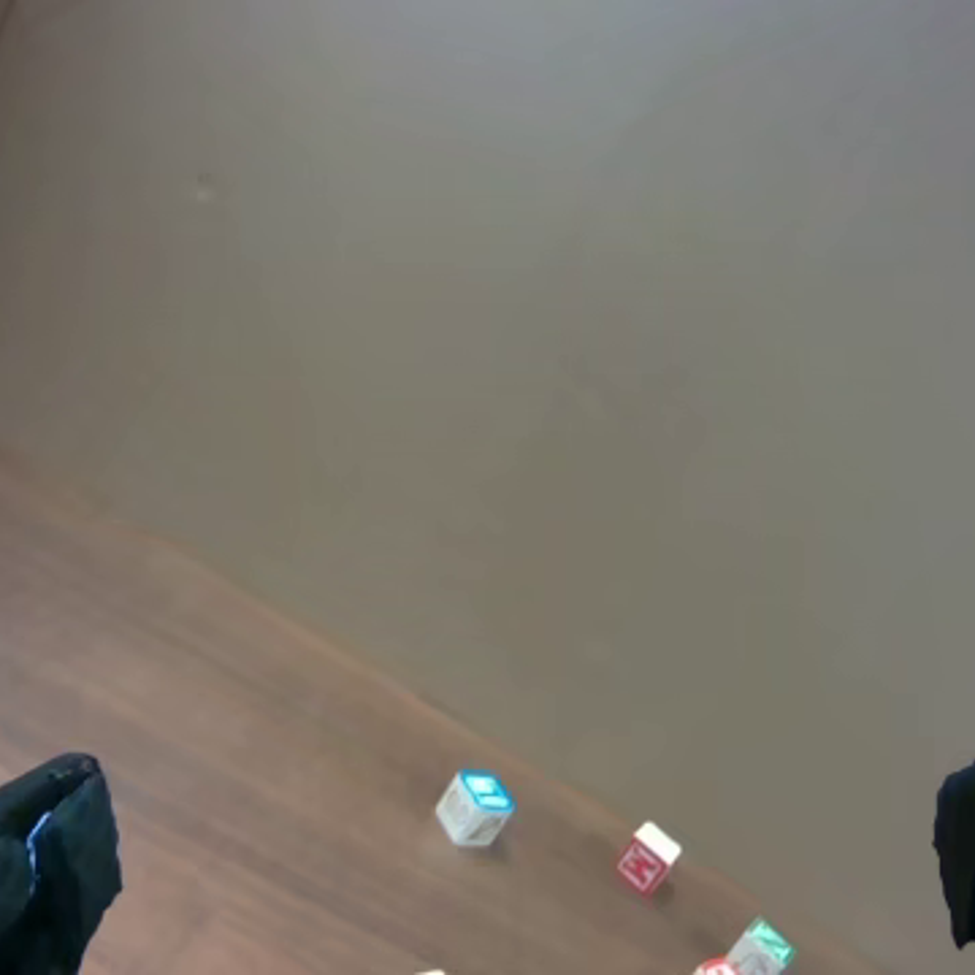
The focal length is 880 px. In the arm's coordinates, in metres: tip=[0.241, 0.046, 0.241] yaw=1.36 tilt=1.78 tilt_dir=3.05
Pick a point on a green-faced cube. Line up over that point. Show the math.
Green-faced cube: pixel (475, 808)
Where the gripper would land: below the image
Gap right in the image ≈ 0.087 m
Gap up in the image ≈ 0.378 m
Image right, in the arm's axes = (cos(yaw), sin(yaw)) = (cos(1.36), sin(1.36)) = (0.209, 0.978)
Image up, in the arm's axes = (-sin(yaw), cos(yaw)) = (-0.978, 0.209)
Move = gap right * image right + gap up * image up = 0.087 * (0.209, 0.978) + 0.378 * (-0.978, 0.209) = (-0.352, 0.164) m
Target = tip + move = (0.241, 0.046) + (-0.352, 0.164) = (-0.111, 0.210) m
Length of the move = sqrt((-0.352)^2 + 0.164^2) = 0.388 m
Lined up already (within 0.02 m)? 0.388 >= 0.02, so no
